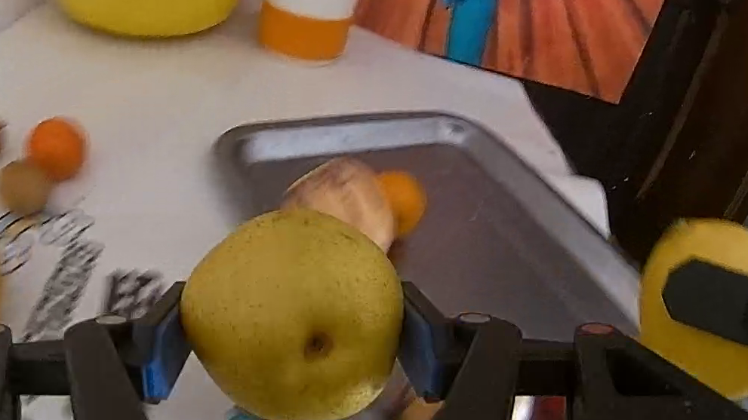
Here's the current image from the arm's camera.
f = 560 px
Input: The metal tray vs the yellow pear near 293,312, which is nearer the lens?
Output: The yellow pear
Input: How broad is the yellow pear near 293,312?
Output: 4.9 cm
